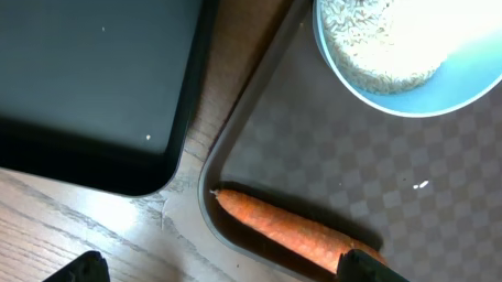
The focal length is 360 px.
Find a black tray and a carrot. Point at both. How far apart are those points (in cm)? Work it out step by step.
Black tray: at (37, 42), depth: about 21.9 cm
Carrot: at (319, 242), depth: about 23.4 cm
Offset in the image plane: about 21.8 cm
Depth offset = 23.4 - 21.9 = 1.5 cm
Distance = sqrt(offset in the image plane^2 + depth offset^2) = sqrt(21.8^2 + 1.5^2) = 21.9 cm
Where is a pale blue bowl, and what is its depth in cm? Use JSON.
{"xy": [495, 15], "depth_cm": 20.1}
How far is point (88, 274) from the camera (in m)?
0.09
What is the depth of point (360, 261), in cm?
8.1
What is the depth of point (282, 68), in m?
0.23
